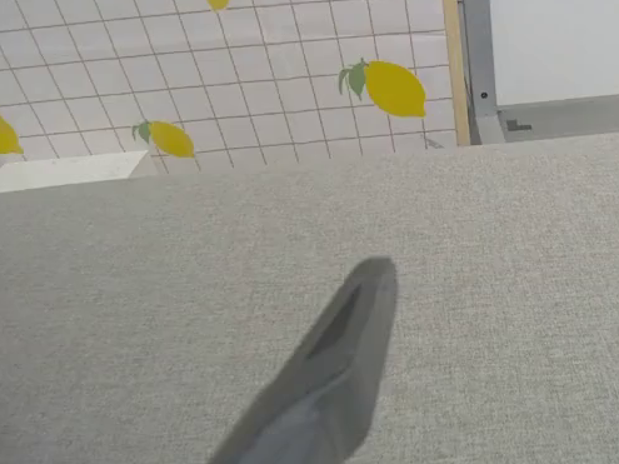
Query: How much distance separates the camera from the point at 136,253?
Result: The camera is 360 mm from the point at 136,253.
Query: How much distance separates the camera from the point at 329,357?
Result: The camera is 87 mm from the point at 329,357.
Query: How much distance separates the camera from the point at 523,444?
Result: The camera is 203 mm from the point at 523,444.
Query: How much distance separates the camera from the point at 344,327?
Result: The camera is 92 mm from the point at 344,327.
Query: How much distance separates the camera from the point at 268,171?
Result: The camera is 420 mm from the point at 268,171.
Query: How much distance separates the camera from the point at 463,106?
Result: The camera is 879 mm from the point at 463,106.
